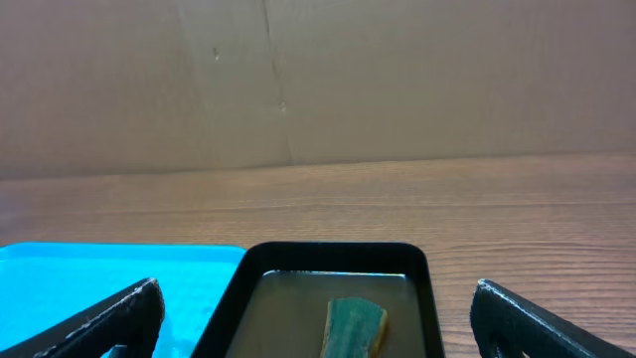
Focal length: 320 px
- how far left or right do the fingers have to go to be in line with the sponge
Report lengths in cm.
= right by 3.4
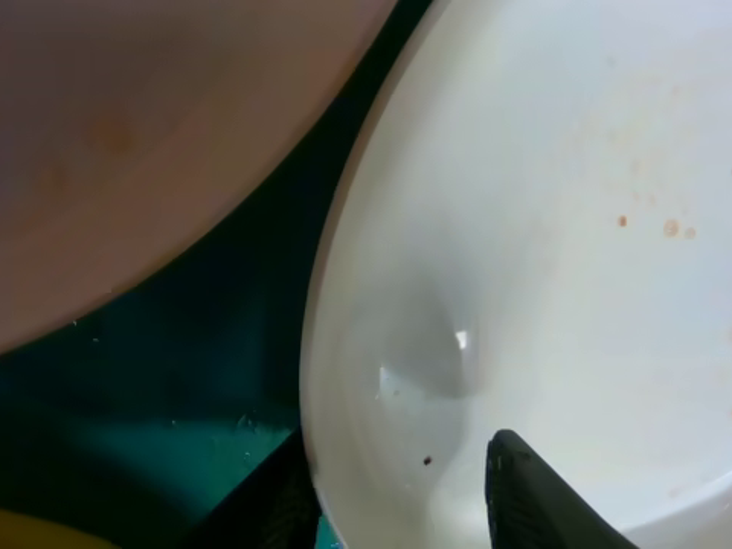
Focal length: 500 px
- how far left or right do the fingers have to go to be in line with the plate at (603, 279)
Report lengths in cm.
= right by 4.5
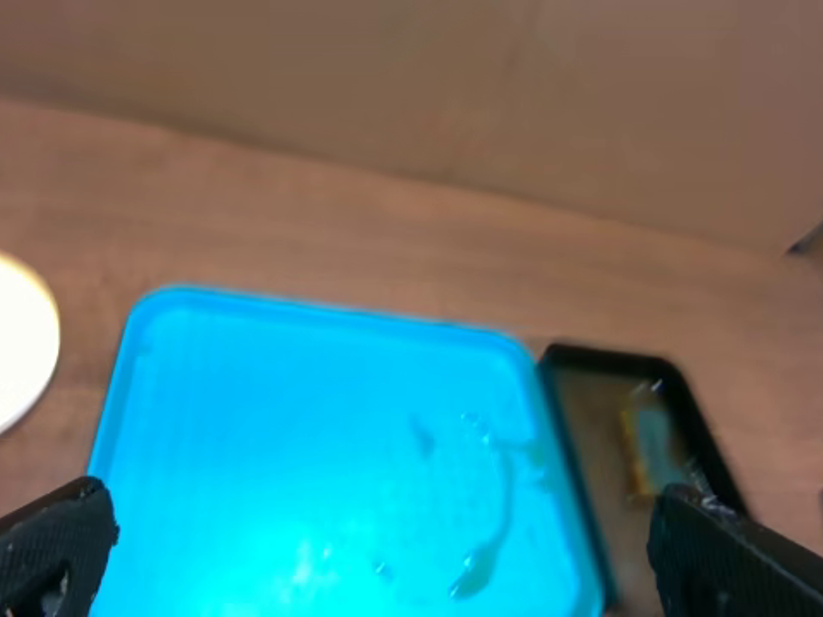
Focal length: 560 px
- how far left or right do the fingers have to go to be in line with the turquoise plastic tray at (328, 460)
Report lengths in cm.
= left by 4.6
